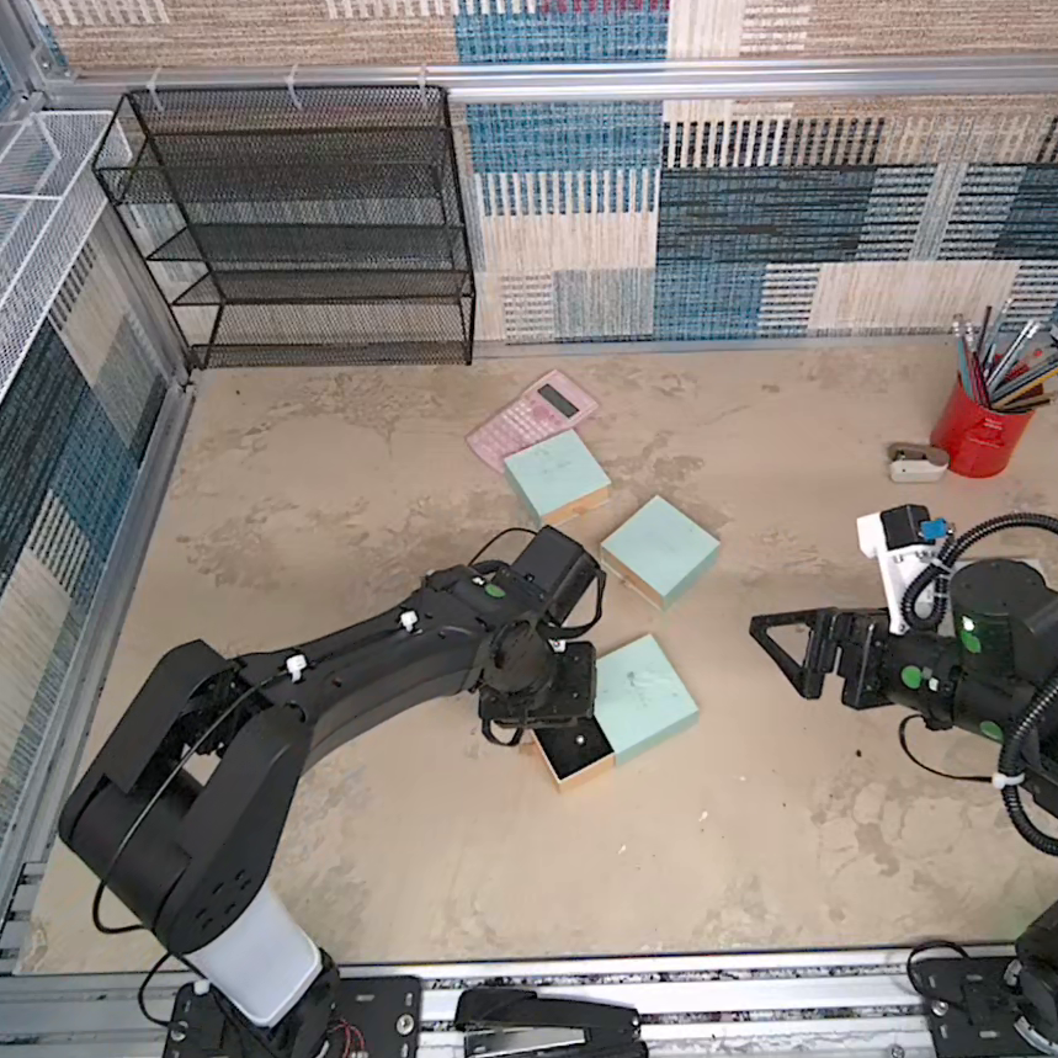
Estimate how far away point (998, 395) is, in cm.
106.6
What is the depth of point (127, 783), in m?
0.466
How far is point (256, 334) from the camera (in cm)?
123.8
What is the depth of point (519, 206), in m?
1.108
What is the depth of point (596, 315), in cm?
123.8
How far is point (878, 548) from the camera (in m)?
0.692
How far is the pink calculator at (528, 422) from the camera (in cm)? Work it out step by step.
Actual span ≈ 15.5 cm
Opposite edges: (477, 456), (579, 387)
Span in the image = sqrt((579 - 477)^2 + (456 - 387)^2) = 123 px
Focal length ≈ 930 px
Distance from the camera = focal length * actual span / span in the image = 930 * 15.5 / 123 = 117.2 cm
